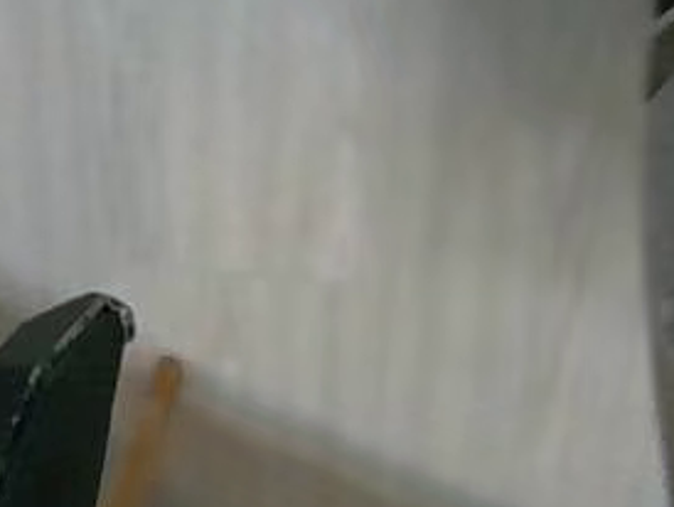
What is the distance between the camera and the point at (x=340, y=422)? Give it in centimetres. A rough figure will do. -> 74 cm
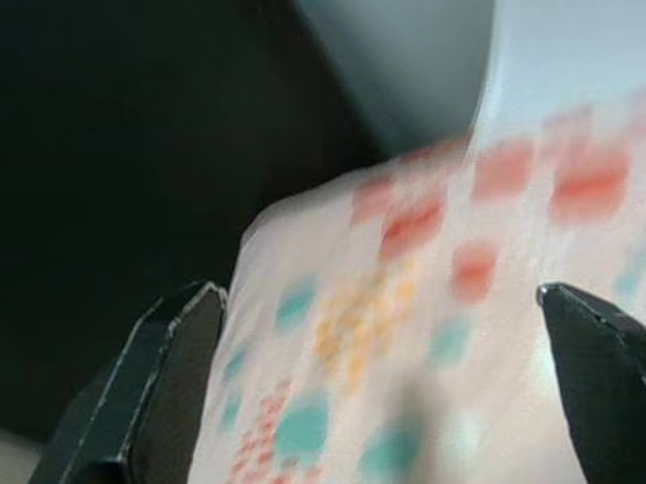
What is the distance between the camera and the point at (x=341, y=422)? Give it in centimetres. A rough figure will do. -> 24 cm
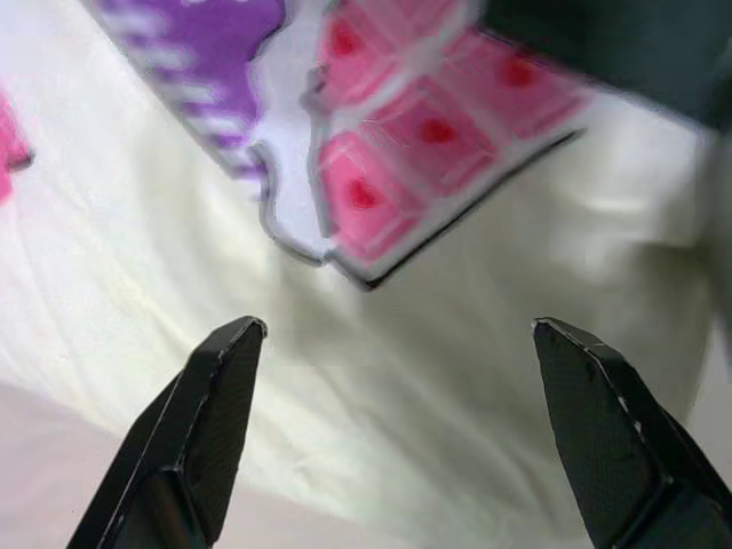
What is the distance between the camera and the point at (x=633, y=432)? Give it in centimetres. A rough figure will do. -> 7 cm
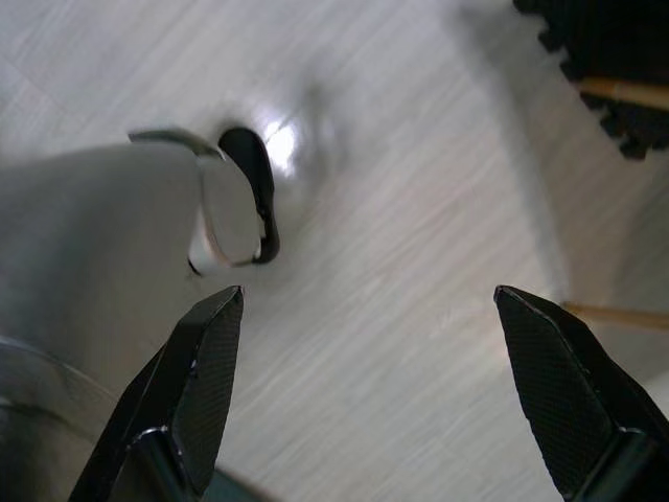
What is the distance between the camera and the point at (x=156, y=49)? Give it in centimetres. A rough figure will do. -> 53 cm
